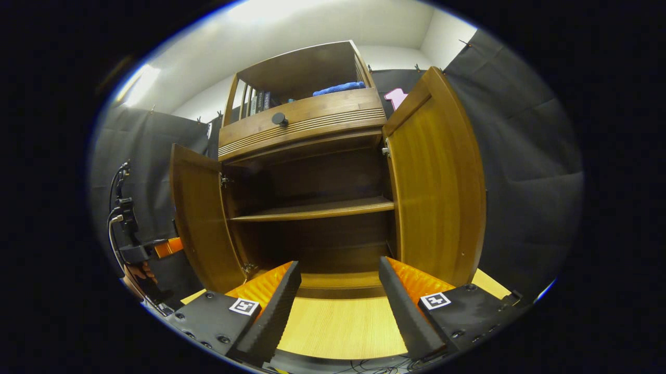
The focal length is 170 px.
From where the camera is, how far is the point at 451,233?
0.524 feet

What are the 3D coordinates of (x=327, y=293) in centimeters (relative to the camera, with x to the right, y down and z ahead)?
(-2.5, 42.4, 49.0)

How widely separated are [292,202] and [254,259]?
39.6 cm

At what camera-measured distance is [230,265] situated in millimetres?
432

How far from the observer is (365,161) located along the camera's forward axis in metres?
0.80

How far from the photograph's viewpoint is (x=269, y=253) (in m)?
0.70

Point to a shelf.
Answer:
[312, 210]

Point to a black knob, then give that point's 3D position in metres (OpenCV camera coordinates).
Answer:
[279, 119], at (-0.154, -0.229, 0.410)

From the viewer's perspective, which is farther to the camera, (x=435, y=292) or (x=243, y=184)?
(x=243, y=184)

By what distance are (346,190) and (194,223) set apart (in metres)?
0.68

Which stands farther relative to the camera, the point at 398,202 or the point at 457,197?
the point at 398,202

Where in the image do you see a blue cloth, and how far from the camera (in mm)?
(341, 87), 440 mm

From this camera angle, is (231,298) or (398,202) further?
(398,202)

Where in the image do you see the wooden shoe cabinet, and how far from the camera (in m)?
(312, 124), 0.433 m

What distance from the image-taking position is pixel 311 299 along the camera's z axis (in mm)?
461

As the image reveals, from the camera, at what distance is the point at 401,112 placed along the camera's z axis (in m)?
0.26

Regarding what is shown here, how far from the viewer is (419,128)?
21.0cm

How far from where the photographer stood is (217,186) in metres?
0.47

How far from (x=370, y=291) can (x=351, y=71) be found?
1.17 m

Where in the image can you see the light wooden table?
(338, 327)

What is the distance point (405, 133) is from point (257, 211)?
2.172ft

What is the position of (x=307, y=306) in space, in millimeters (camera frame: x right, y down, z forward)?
(-90, 444, 422)
